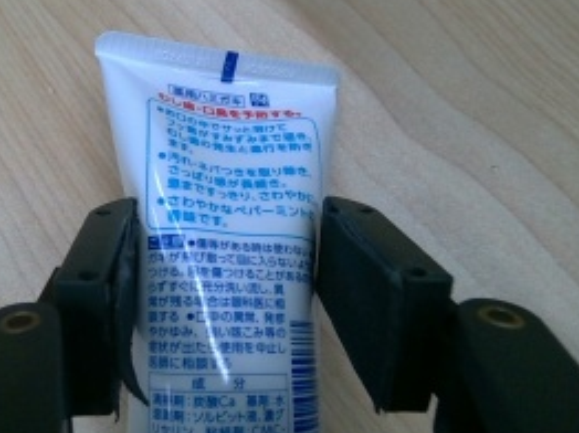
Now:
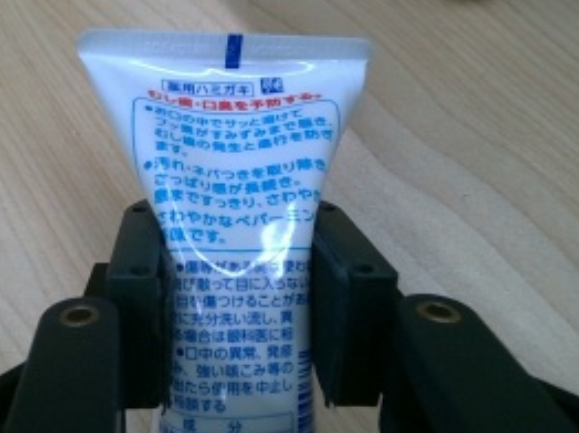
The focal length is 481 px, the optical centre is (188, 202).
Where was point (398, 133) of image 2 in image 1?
[422, 94]
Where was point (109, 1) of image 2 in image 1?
out of view
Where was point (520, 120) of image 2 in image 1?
[560, 79]
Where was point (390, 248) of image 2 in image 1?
[408, 225]
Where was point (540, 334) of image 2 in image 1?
[569, 321]
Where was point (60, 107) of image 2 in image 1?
[34, 60]
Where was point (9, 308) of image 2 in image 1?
out of view
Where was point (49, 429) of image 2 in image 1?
on the gripper
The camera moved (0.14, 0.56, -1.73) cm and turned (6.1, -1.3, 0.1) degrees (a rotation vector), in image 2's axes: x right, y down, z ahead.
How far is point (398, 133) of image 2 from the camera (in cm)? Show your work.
Match in image 1: (422, 94)
Lens distortion: small
Without the rotation = (422, 94) rotated by (-6.1, 1.3, -0.1) degrees = (431, 145)
Disparity in x = 431 − 398 = 33 px
Pixels from centre = 431 − 188 = 243 px
Depth = (focal length × move right − pixels from centre × move ahead) ÷ disparity = (481 × 0.14 − 243 × (-1.73)) ÷ 33 = (67.34 − (-420.39)) ÷ 33 = 487.73 ÷ 33 = 14.8 cm
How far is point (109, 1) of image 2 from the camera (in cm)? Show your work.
Match in image 1: out of view, so can't triangulate
Depth by eye ≈ 16.5 cm
